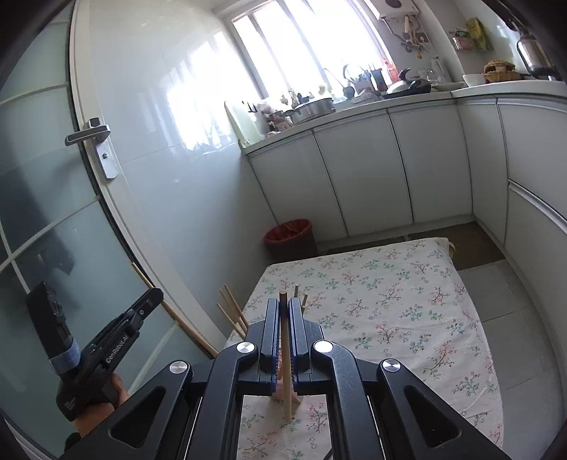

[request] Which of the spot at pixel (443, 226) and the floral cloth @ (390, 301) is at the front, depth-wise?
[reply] the floral cloth @ (390, 301)
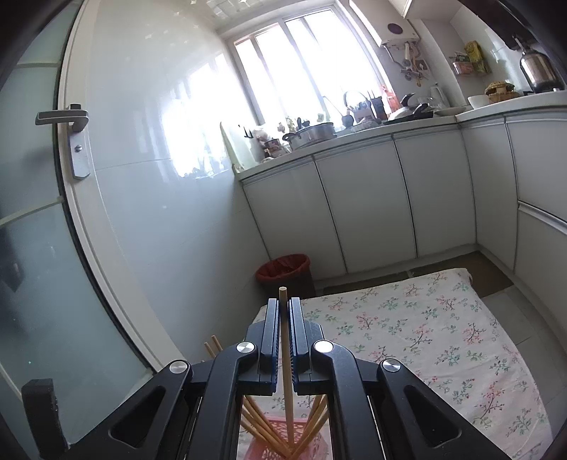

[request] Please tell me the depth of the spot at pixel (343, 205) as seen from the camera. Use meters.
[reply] 1.007 metres
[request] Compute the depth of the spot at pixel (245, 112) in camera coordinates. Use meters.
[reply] 1.363 metres
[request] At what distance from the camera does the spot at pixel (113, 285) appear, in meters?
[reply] 0.292 metres
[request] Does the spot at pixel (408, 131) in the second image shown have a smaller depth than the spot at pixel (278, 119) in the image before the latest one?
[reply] yes
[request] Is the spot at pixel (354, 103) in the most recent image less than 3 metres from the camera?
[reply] yes
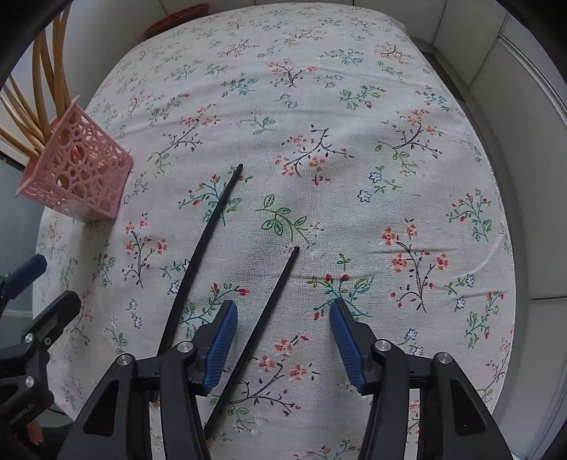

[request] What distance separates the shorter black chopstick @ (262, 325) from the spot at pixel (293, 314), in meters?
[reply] 0.019 metres
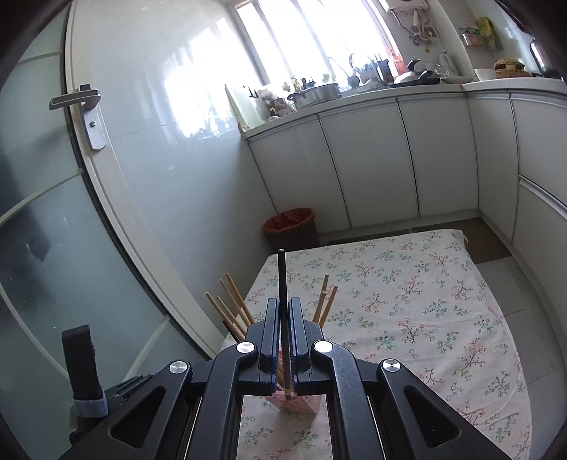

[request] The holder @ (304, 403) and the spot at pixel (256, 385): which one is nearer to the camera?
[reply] the spot at pixel (256, 385)
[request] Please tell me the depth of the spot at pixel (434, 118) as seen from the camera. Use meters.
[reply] 0.713 metres
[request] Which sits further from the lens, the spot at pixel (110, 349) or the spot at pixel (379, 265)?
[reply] the spot at pixel (379, 265)
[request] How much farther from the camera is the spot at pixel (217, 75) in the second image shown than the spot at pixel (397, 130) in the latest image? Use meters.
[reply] 0.239 metres
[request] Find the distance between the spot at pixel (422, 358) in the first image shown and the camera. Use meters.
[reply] 0.302 metres
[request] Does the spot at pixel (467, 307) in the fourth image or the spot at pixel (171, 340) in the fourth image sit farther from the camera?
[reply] the spot at pixel (171, 340) in the fourth image
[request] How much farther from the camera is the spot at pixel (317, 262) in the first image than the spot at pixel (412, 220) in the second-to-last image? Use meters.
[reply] 0.582 metres
